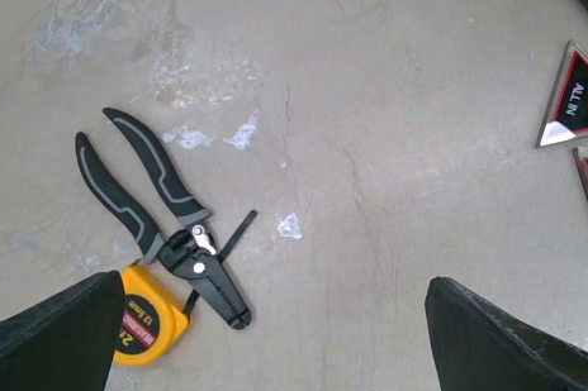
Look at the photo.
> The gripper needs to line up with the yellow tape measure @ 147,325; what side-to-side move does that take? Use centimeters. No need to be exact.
left by 9
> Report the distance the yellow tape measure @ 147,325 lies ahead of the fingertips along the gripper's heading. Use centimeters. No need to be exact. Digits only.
9
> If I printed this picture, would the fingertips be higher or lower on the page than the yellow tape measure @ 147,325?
higher
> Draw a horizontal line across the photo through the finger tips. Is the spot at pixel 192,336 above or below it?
below
